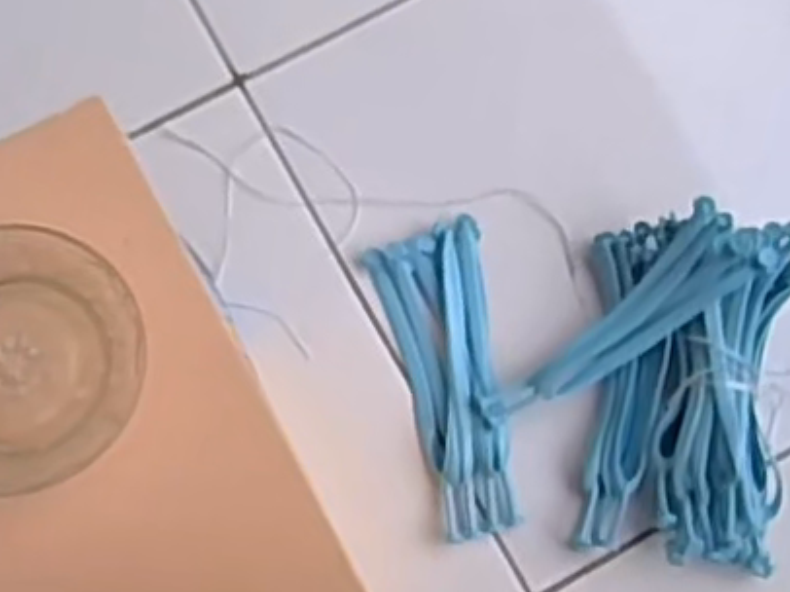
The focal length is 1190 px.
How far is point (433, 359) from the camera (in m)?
0.77
